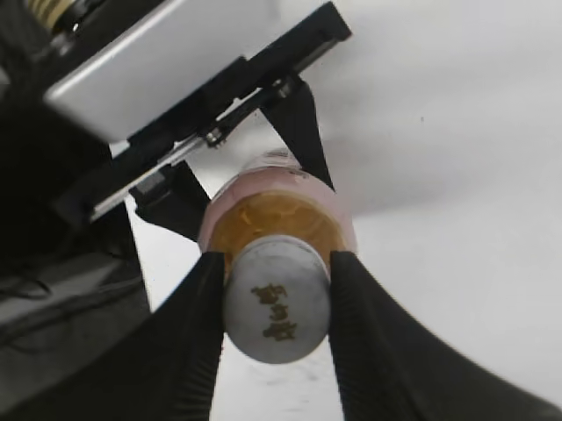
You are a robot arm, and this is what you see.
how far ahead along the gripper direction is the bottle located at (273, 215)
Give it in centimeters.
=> 3.1 centimeters.
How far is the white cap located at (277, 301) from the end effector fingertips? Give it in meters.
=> 0.012 meters.
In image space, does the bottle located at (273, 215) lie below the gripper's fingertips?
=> No.
